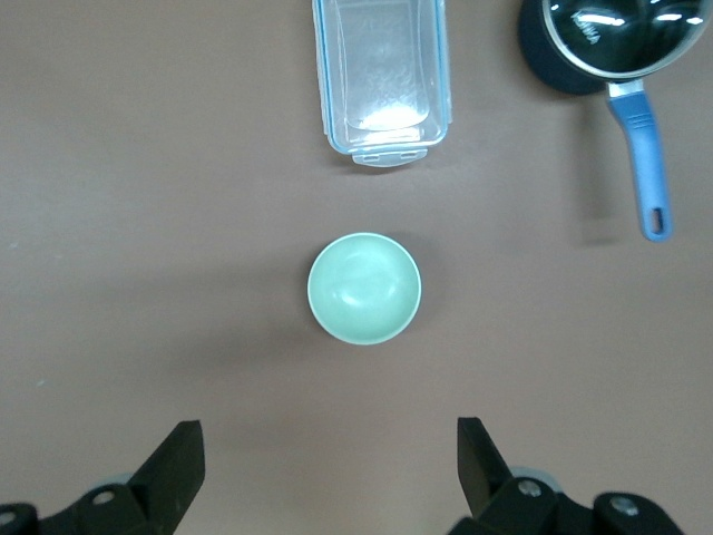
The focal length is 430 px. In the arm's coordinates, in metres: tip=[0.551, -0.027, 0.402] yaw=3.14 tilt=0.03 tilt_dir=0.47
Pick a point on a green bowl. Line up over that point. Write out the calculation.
Green bowl: pixel (364, 279)
Where the gripper would land: (355, 276)
Offset right in the picture ~ 0.013 m
Offset up in the picture ~ -0.004 m
Picture right, in the arm's axes = (cos(yaw), sin(yaw)) = (cos(3.14), sin(3.14)) = (-1.000, 0.002)
Picture up, in the arm's axes = (-sin(yaw), cos(yaw)) = (-0.002, -1.000)
Move = offset right * picture right + offset up * picture up = 0.013 * (-1.000, 0.002) + (-0.004) * (-0.002, -1.000) = (-0.013, 0.004) m
New position = tip + move = (0.551, -0.027) + (-0.013, 0.004) = (0.538, -0.023) m
Length of the move = sqrt((-0.013)**2 + 0.004**2) = 0.014 m
Lined up before the move (within 0.02 m)? 0.014 < 0.02, so yes
